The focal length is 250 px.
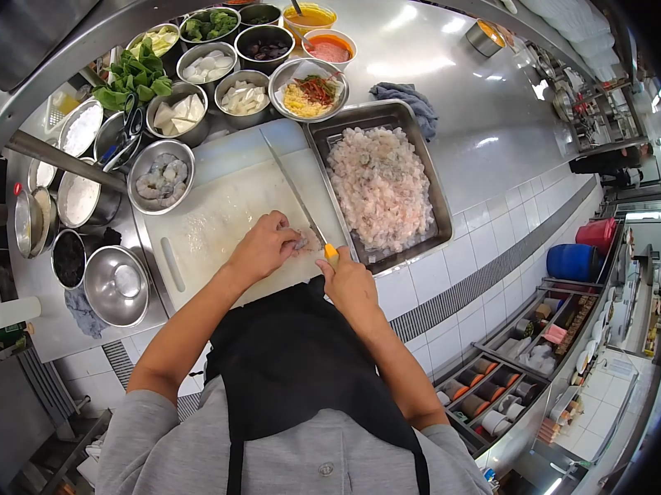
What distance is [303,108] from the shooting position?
0.461 metres

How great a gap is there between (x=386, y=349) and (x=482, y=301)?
6.587ft

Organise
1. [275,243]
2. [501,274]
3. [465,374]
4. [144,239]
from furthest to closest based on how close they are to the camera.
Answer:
[501,274], [465,374], [144,239], [275,243]

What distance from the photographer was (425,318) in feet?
6.073

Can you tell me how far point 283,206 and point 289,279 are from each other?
146mm

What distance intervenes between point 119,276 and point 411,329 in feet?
6.241

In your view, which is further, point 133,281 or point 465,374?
point 465,374

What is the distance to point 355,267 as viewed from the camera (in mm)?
422

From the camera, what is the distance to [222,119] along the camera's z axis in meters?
0.538

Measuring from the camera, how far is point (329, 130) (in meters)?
0.560

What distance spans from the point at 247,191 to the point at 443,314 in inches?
73.50

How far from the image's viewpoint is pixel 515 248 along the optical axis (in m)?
2.019

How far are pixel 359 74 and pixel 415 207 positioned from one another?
127.2 centimetres

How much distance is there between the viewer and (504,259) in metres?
1.969

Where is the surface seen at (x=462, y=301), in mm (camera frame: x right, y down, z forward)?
(1109, 441, 1878)

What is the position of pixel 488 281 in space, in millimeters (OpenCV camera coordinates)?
(1422, 298, 1941)

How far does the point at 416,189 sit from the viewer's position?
0.586 metres

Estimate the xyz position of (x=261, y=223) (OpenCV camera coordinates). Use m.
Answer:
(-0.117, -0.041, 0.418)

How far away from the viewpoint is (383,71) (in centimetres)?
118.2

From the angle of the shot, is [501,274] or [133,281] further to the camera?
[501,274]

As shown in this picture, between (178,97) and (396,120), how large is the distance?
534mm

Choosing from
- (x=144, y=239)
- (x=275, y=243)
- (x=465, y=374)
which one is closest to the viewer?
(x=275, y=243)
